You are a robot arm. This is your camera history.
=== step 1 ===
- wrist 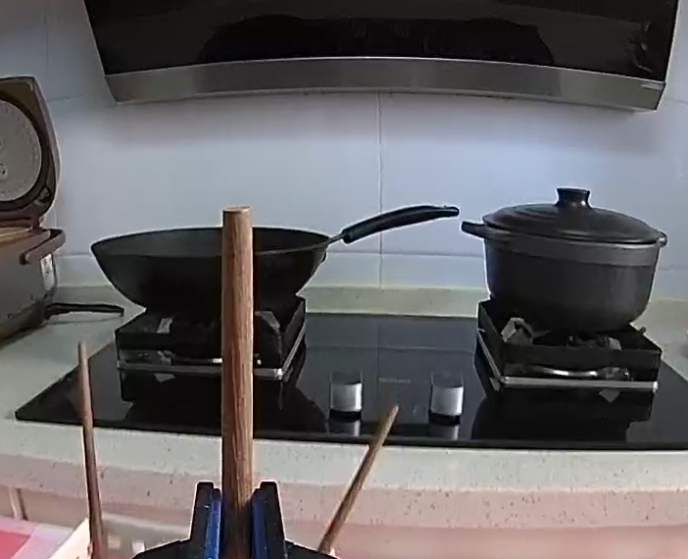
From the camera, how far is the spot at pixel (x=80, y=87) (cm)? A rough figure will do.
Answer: 101 cm.
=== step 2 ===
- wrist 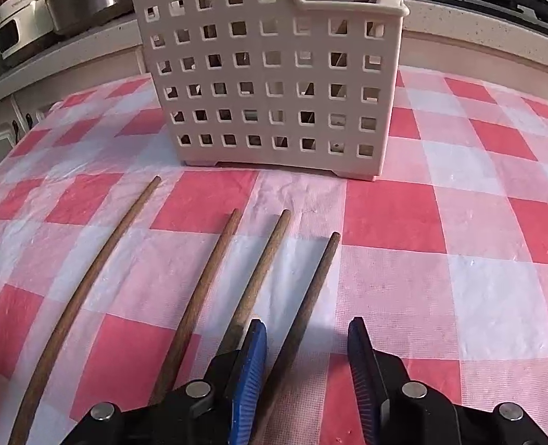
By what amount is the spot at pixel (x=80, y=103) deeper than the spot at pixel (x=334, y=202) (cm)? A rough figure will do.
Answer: 22 cm.
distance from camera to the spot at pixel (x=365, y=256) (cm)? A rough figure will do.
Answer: 15 cm.
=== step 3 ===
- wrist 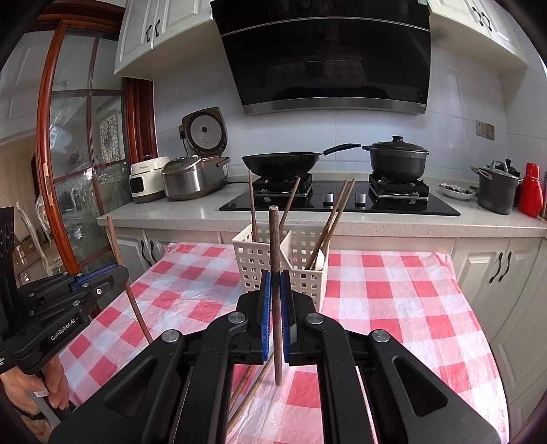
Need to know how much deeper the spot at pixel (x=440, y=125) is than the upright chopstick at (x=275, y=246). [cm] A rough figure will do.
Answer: 64 cm.
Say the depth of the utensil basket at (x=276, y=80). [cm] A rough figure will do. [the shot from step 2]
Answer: 16 cm.
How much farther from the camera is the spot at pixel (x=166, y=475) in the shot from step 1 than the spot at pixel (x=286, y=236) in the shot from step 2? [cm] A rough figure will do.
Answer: 31 cm.
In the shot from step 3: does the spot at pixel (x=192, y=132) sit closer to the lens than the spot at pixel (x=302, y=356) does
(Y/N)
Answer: N.
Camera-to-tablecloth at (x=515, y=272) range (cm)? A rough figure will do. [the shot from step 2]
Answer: 13 cm.
